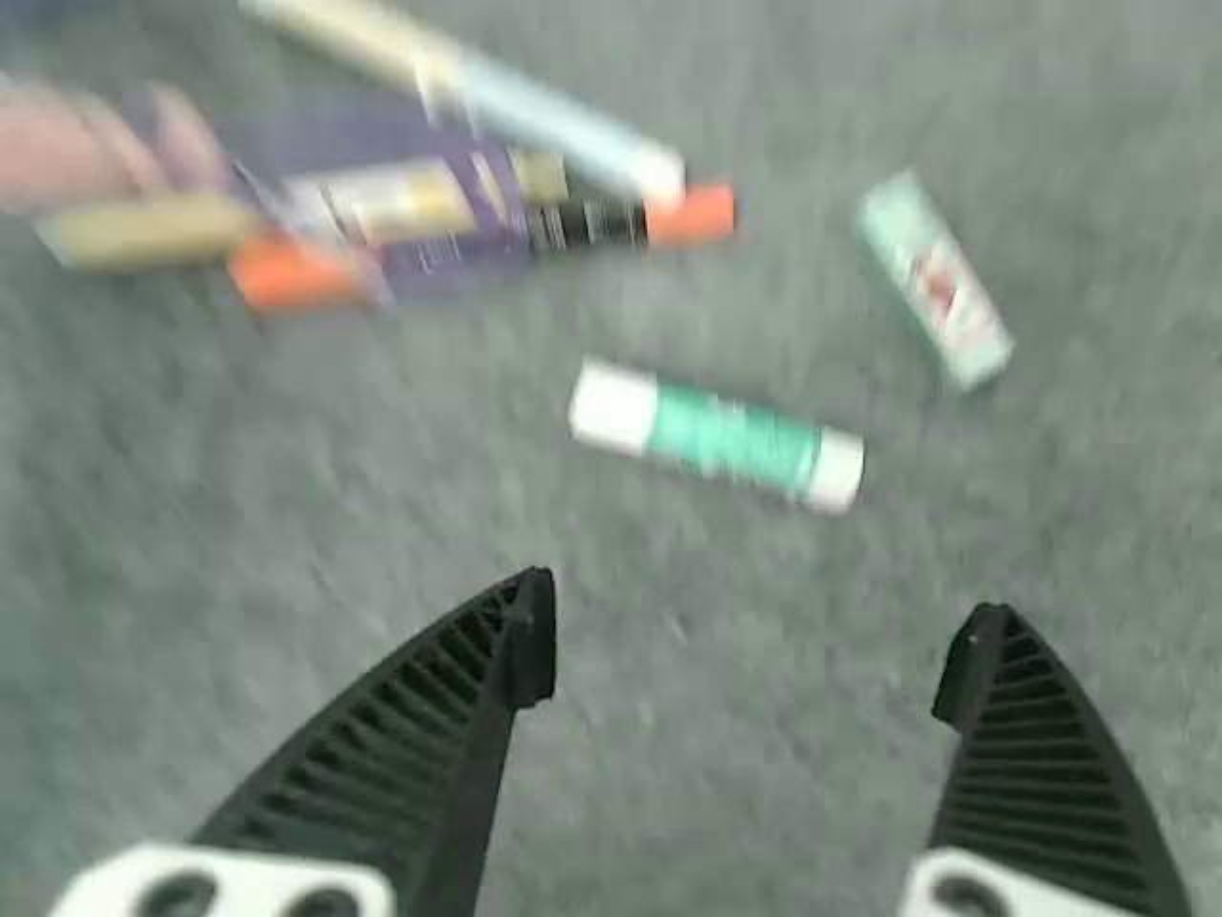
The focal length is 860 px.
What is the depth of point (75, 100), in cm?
24.6
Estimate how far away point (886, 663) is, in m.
0.253
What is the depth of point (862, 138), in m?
0.254
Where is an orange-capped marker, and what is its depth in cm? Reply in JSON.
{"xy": [592, 226], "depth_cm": 24.6}
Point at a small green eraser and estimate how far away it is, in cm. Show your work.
Position in the image: (936, 281)
Endpoints: (904, 300), (966, 262)
Size in the image = sqrt((966 - 904)^2 + (300 - 262)^2) = 73 px
Real size: about 2.0 cm
Depth = focal length * real size / size in the image = 860 * 2.0 / 73 = 23.6 cm
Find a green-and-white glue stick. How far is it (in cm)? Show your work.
Position in the image: (716, 436)
Endpoints: (573, 396), (862, 477)
Size in the image = sqrt((862 - 573)^2 + (477 - 396)^2) = 300 px
Real size: about 8.2 cm
Depth = focal length * real size / size in the image = 860 * 8.2 / 300 = 23.5 cm
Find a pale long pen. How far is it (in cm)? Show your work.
Position in the image: (480, 86)
Endpoints: (453, 113), (483, 53)
Size in the image = sqrt((483 - 453)^2 + (113 - 53)^2) = 67 px
Real size: about 2.0 cm
Depth = focal length * real size / size in the image = 860 * 2.0 / 67 = 25.7 cm
